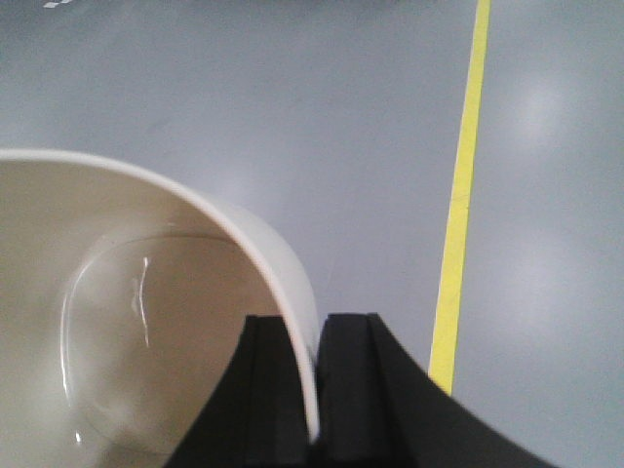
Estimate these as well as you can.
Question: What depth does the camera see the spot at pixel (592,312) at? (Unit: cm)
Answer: It's about 119.7 cm away.

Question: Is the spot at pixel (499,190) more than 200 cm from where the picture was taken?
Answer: nope

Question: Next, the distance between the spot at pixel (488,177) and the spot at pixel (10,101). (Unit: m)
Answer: It comes to 1.783 m.

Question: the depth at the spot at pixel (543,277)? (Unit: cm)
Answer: 126.5 cm.

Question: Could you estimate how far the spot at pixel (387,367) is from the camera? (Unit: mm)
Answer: The spot at pixel (387,367) sits about 93 mm away.

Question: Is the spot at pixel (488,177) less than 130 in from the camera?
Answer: yep

